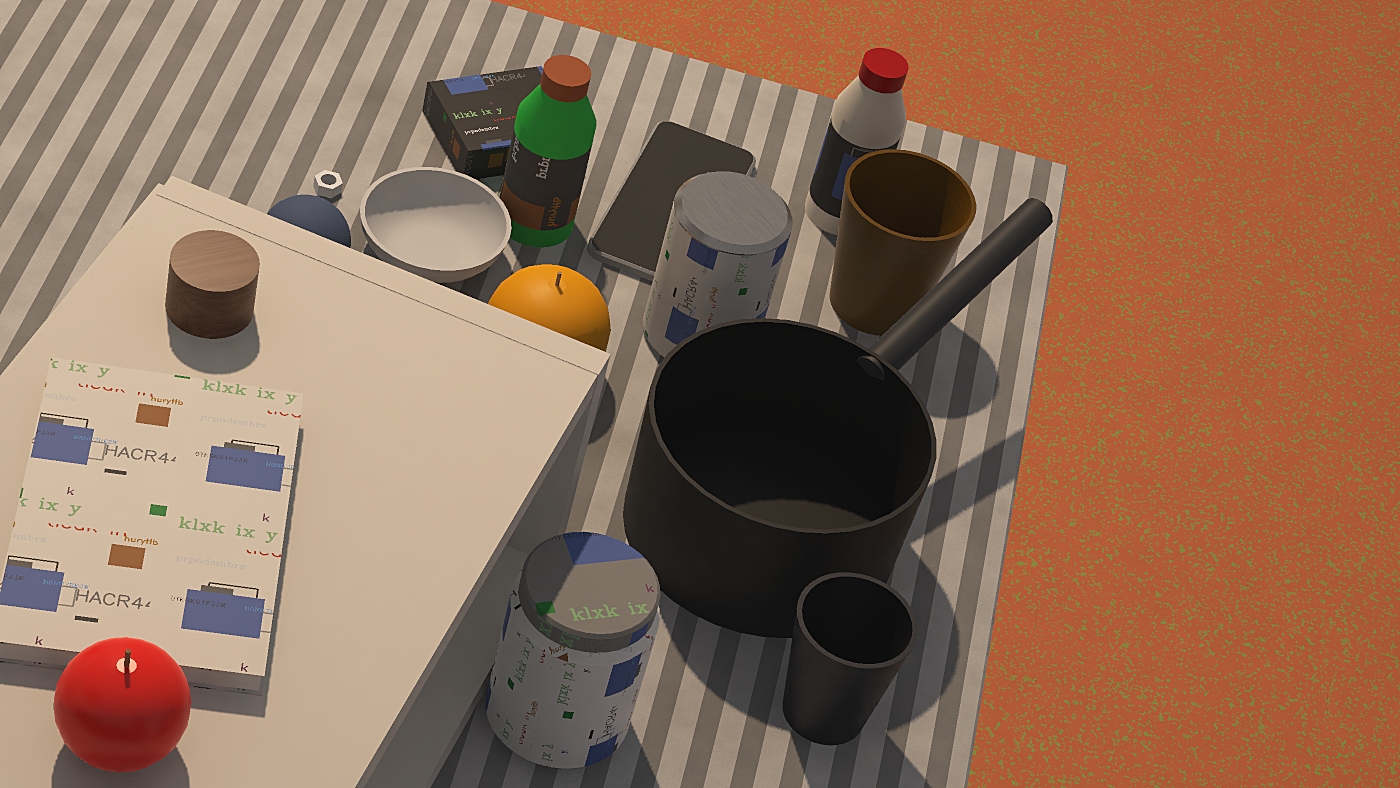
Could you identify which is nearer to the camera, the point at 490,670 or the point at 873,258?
the point at 490,670

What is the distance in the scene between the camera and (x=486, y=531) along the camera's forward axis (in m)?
1.488

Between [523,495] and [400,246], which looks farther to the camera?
[400,246]

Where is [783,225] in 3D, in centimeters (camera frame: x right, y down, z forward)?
(5.1, -10.2, 179.5)

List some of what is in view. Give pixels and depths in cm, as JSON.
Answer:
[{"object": "cup", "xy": [888, 258], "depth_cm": 184.9}, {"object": "book", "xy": [151, 521], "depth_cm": 142.9}]

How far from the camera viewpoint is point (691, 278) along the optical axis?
179.7 cm

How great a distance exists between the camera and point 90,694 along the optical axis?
130.5 cm

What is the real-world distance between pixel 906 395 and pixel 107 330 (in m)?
0.479

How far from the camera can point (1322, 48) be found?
3.806 metres

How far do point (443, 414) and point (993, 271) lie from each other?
0.421 meters

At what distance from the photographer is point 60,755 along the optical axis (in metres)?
1.341

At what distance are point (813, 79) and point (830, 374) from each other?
180.8cm

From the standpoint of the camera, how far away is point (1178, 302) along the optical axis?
3.394 metres

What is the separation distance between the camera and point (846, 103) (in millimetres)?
1909

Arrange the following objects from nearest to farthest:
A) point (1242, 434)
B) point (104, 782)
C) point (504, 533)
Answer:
point (104, 782)
point (504, 533)
point (1242, 434)

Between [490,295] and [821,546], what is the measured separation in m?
0.325

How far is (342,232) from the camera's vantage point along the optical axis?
1.807 meters

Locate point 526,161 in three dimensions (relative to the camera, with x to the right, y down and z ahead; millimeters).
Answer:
(-109, -146, 1856)
